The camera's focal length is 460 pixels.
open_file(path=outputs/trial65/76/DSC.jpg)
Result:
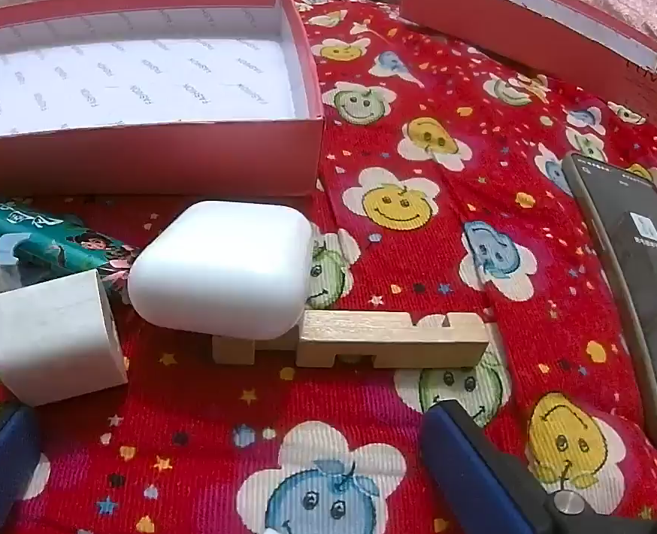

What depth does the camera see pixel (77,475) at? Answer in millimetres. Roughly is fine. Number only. 89
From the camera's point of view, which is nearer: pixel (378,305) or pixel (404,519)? pixel (404,519)
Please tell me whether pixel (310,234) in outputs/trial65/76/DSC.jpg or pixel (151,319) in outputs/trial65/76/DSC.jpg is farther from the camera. pixel (310,234) in outputs/trial65/76/DSC.jpg
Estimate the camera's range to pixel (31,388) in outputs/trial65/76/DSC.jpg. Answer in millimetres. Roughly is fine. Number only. 89
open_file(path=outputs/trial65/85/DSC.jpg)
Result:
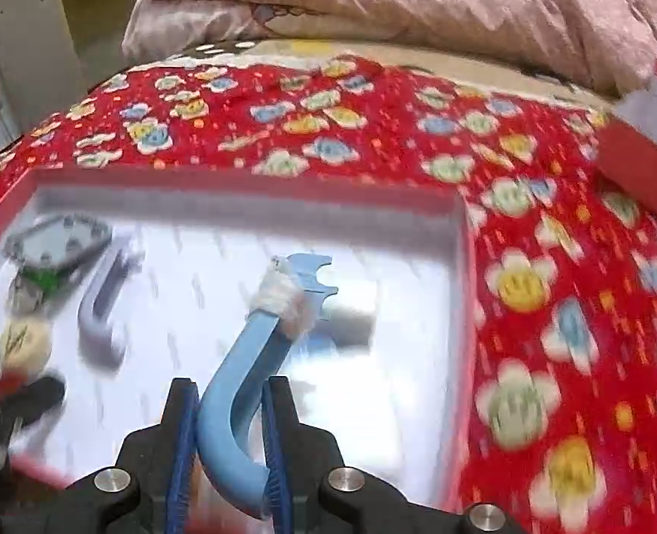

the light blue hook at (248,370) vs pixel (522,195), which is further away pixel (522,195)
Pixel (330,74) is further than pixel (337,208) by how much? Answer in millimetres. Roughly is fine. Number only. 211
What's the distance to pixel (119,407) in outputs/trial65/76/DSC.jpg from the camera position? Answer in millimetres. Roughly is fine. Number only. 104
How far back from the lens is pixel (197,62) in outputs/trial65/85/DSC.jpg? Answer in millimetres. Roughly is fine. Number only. 542
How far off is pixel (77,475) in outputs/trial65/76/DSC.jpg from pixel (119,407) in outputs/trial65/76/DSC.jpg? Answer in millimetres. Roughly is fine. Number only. 21
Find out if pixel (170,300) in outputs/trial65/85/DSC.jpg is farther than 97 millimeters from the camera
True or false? True.
